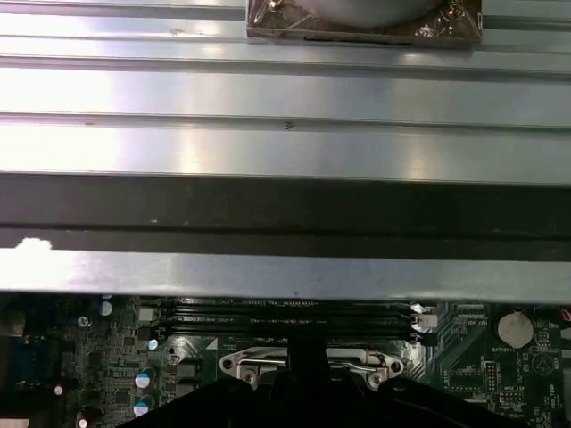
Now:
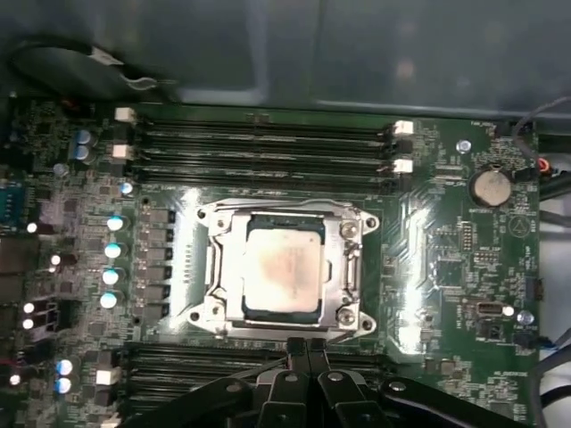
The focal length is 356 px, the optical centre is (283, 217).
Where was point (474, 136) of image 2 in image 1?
hidden
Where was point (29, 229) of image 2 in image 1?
[56, 391]
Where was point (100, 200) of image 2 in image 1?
[125, 351]
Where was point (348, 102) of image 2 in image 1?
hidden
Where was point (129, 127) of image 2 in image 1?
hidden
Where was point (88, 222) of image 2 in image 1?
[114, 374]
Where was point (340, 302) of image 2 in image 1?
out of view
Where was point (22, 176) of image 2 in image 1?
[45, 329]
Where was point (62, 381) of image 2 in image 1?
out of view
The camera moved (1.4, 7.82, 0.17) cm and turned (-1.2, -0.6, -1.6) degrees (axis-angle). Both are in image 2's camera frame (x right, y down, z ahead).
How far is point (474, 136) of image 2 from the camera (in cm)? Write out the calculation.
In image 1: hidden, so can't triangulate
Estimated depth ≈ 20.1 cm
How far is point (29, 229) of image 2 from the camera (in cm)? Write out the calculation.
In image 1: (56, 391)
Lens distortion: small
Corrected for the turn = (56, 391) rotated by (1.2, 0.6, 1.6) degrees = (59, 375)
Shift in y = 375 - 229 = 146 px
Pixels from centre = 375 - 217 = 158 px
Depth = (focal length · move down - pixels from centre · move ahead) / shift = (356 · 7.82 - 158 · 0.17) / 146 = (2783.92 - 26.86) / 146 = 2757.06 / 146 = 18.9 cm
